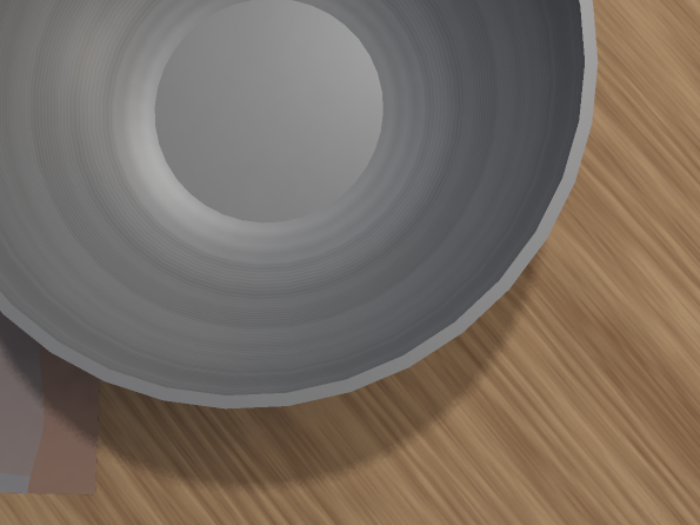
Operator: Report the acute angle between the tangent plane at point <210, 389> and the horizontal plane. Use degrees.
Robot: Roughly 74 degrees.
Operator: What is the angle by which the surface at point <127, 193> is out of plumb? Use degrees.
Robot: Roughly 56 degrees.
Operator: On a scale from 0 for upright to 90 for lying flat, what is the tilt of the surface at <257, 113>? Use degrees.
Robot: Roughly 90 degrees.
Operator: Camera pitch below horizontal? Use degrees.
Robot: Roughly 84 degrees.
